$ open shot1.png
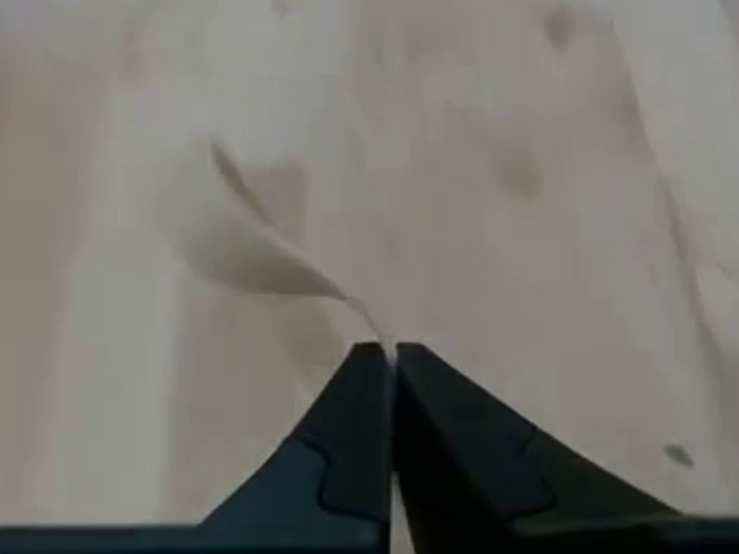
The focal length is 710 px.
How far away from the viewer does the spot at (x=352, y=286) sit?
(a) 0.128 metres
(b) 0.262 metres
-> b
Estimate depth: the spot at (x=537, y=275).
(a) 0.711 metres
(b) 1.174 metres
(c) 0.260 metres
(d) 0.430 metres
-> c
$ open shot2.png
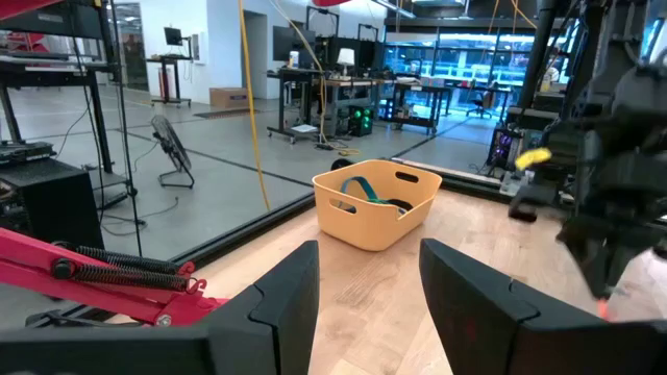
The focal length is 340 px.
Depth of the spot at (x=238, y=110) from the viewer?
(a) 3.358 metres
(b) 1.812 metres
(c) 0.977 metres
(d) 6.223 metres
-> d
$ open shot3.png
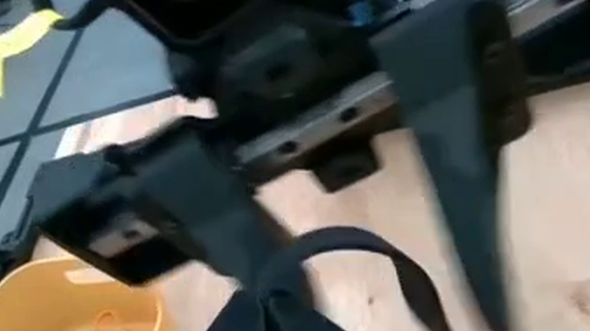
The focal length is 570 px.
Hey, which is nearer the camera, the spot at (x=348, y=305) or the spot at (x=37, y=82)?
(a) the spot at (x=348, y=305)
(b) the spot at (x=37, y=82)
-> a
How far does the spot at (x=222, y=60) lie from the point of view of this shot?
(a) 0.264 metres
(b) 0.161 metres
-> b
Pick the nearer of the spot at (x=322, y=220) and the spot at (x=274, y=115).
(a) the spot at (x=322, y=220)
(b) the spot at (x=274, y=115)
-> b
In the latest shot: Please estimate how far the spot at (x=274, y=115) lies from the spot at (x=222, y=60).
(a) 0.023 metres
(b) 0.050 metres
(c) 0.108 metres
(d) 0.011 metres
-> a
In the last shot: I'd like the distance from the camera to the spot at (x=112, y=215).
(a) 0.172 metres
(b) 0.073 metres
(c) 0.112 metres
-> a
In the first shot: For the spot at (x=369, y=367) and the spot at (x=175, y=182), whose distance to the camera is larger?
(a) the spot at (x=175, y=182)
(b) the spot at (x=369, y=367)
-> a
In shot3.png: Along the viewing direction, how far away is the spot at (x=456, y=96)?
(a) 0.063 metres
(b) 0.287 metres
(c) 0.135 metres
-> c
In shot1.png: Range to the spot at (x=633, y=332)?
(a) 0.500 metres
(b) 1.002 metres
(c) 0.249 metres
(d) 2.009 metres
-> c
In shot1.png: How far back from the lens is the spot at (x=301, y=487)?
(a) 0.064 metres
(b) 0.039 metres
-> a
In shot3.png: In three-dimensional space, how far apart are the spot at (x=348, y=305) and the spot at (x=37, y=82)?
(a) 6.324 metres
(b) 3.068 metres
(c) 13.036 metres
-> b
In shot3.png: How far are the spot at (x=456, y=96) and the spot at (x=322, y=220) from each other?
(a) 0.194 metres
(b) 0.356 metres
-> b
